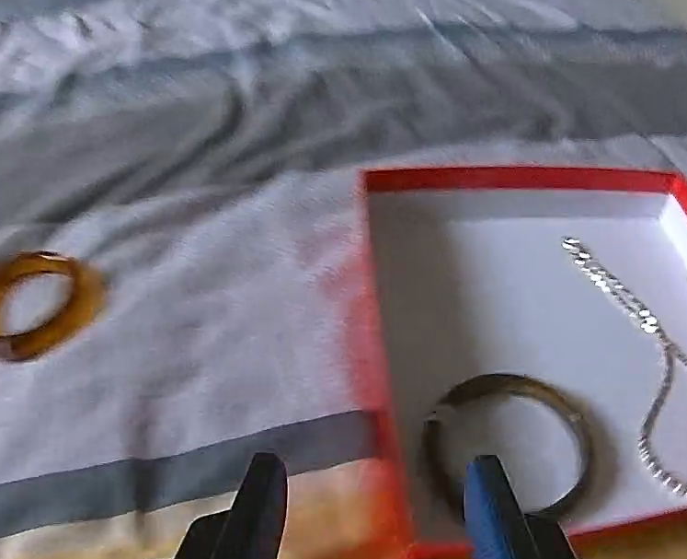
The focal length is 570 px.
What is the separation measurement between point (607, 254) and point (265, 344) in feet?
0.68

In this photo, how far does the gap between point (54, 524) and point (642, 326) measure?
12.01 inches

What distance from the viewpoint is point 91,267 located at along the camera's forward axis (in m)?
0.31

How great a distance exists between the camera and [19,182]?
0.37m

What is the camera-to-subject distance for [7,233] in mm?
325

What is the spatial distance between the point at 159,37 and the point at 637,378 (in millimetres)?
586

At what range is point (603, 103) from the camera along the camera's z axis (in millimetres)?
455

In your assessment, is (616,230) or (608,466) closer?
(608,466)

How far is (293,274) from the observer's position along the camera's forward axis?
0.31m

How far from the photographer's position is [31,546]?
191 millimetres

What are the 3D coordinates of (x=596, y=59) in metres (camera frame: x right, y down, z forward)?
(0.267, -0.241, 0.534)

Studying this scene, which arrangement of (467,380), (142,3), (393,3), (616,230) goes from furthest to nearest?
1. (142,3)
2. (393,3)
3. (616,230)
4. (467,380)

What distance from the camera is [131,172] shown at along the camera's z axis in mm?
373

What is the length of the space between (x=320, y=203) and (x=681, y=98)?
40.0 cm

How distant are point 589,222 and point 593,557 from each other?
21.1 centimetres

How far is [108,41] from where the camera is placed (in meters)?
0.58

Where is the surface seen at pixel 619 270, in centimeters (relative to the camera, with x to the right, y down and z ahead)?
(16.2, -0.7, 30.6)

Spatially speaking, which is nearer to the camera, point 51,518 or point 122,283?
point 51,518

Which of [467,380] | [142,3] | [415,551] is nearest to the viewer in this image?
[415,551]

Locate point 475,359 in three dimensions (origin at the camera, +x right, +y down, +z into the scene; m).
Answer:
(0.063, 0.038, 0.265)

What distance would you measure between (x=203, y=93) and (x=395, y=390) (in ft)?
1.10

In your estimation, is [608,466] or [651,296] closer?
[608,466]

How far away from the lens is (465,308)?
28.7 cm
